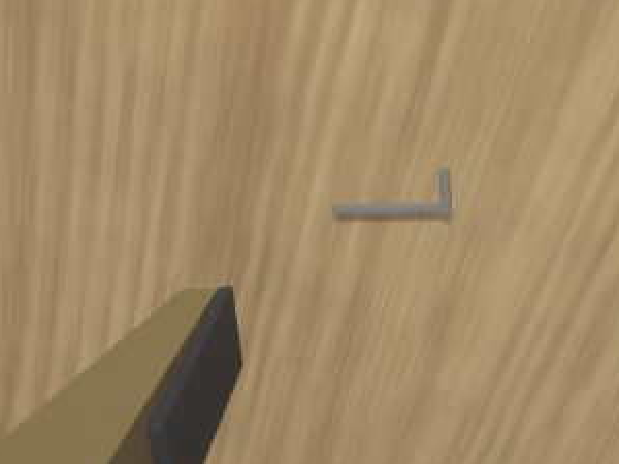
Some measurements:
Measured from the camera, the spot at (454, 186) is 26 cm away.
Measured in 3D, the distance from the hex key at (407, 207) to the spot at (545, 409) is 10 cm.
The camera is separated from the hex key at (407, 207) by 27 cm.
